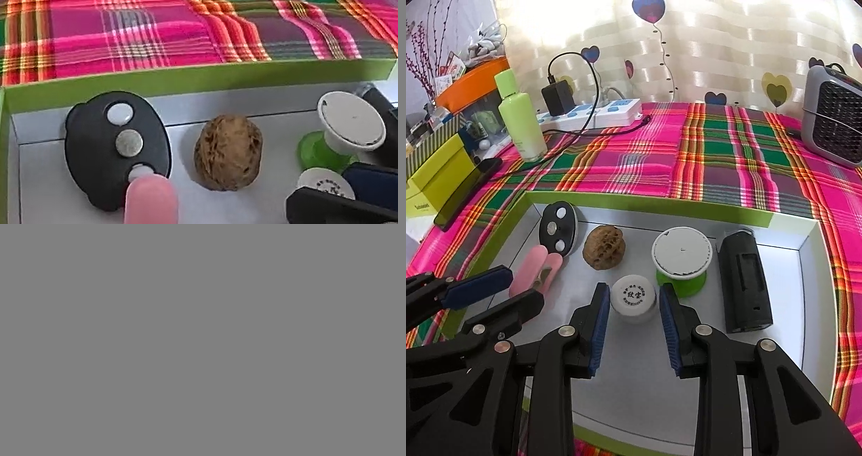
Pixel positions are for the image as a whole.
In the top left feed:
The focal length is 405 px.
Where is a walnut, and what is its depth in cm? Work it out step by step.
Location: (228, 151)
Endpoints: (228, 114), (228, 191)
Apparent span = 191 − 114 = 77 px
Actual span ≈ 3.0 cm
Distance = focal length × actual span ÷ apparent span = 405 × 3.0 ÷ 77 = 15.8 cm
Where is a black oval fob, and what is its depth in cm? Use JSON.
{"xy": [116, 149], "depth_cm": 15.0}
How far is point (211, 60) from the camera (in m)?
0.230
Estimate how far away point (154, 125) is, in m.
0.158
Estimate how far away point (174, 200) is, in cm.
13.4
